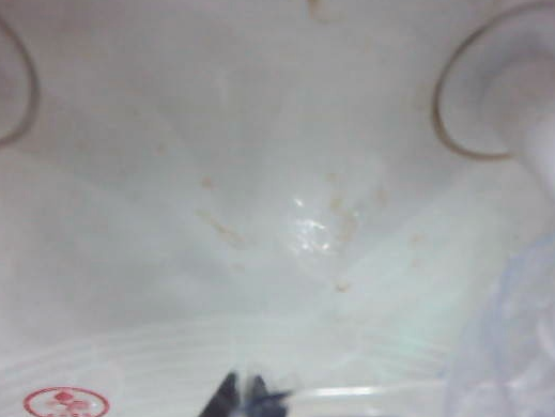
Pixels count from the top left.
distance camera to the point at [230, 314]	0.133 meters
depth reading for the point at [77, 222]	0.105 meters
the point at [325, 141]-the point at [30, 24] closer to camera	The point at [30, 24]
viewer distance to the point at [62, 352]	0.135 meters
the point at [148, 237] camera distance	0.110 meters
